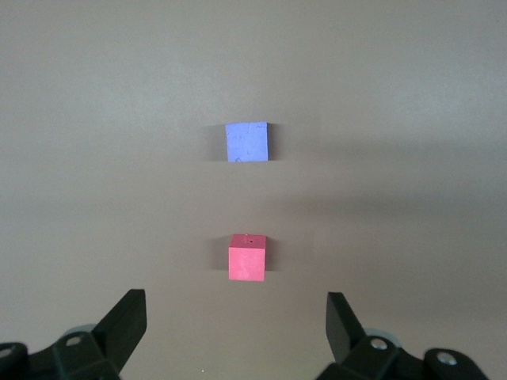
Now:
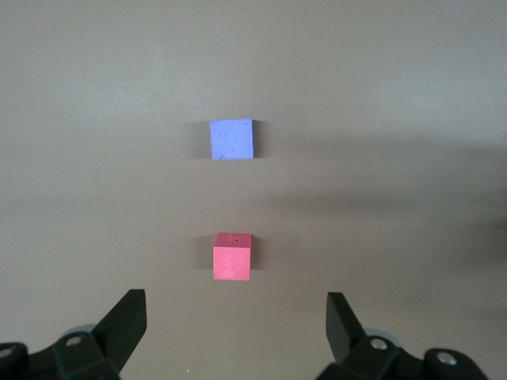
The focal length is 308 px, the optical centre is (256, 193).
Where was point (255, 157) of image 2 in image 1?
[270, 159]
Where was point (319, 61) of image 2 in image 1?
[333, 64]
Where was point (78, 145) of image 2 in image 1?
[99, 148]
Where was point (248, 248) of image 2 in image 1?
[263, 250]
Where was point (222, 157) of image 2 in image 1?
[237, 159]
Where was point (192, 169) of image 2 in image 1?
[208, 172]
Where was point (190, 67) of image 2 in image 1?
[206, 72]
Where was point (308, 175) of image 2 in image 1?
[322, 177]
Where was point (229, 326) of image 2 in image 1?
[243, 327]
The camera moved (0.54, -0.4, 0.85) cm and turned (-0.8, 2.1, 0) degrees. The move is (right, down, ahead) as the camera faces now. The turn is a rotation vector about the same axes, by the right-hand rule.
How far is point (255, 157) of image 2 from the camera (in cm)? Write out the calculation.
Match in image 1: (270, 159)
Lens distortion: small
Corrected for the turn = (270, 159) rotated by (0.8, -2.1, 0) degrees = (259, 155)
Parallax in x = 259 - 255 = 4 px, too small to triangulate
Depth by eye: about 51.9 cm
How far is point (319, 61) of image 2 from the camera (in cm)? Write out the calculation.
Match in image 1: (333, 64)
Lens distortion: small
Corrected for the turn = (333, 64) rotated by (0.8, -2.1, 0) degrees = (322, 60)
Parallax in x = 322 - 319 = 3 px, too small to triangulate
Depth by eye: about 48.2 cm
